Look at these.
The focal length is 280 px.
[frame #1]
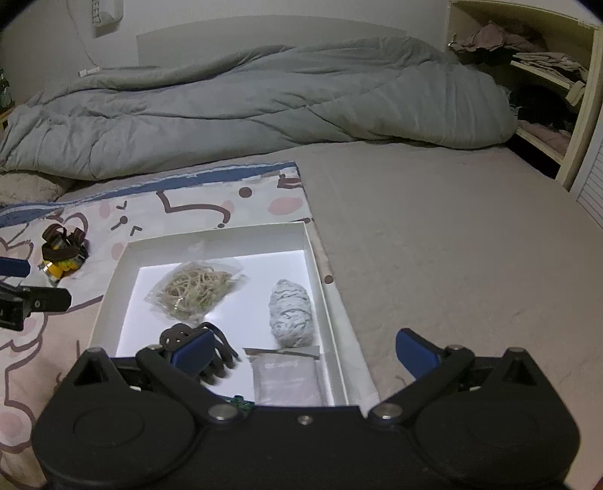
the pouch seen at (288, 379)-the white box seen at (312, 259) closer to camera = pouch
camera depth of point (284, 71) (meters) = 0.768
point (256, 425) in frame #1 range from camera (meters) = 0.052
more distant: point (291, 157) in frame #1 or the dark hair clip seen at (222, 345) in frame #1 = point (291, 157) in frame #1
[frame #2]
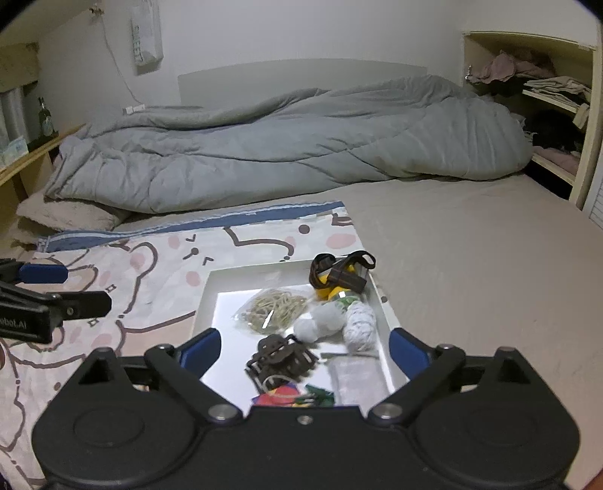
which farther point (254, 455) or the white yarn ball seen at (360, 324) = white yarn ball seen at (360, 324)
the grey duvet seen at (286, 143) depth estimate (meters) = 0.782
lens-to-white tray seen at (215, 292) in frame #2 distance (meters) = 0.487
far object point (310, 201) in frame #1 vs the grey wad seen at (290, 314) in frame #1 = point (310, 201) in frame #1
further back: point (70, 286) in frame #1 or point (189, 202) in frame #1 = point (189, 202) in frame #1
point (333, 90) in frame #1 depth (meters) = 0.663
